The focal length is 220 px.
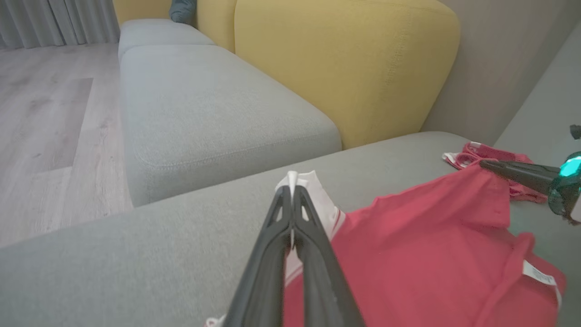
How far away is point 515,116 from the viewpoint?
0.625 m

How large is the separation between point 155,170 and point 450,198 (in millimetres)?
517

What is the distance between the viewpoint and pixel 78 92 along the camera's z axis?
4.753 ft

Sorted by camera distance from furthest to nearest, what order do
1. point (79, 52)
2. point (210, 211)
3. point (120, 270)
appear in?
1. point (79, 52)
2. point (210, 211)
3. point (120, 270)

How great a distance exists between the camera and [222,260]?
0.253 meters

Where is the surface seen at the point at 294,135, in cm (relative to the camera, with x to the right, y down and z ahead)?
(1.0, -10.1, 58.7)

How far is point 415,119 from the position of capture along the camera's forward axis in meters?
0.716

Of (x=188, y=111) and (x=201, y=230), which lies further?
(x=188, y=111)

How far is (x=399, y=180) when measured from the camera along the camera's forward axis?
0.403 meters

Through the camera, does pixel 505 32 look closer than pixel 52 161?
Yes

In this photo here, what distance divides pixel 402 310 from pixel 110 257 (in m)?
0.328

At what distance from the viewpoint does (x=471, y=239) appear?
0.300 meters

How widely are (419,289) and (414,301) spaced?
17 mm

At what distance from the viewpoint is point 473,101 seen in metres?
0.662

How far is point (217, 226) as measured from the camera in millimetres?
293

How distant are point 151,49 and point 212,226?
1.156 m

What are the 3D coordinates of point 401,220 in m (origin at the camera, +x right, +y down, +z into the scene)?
(0.140, 0.059, 0.279)

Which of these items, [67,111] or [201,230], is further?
[67,111]

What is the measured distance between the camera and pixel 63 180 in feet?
2.690

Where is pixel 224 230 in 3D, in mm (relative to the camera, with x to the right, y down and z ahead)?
(-86, 75, 287)

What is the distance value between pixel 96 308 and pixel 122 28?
2.246 metres

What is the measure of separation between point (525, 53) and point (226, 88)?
830mm

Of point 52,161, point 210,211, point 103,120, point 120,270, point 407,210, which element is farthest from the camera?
point 103,120
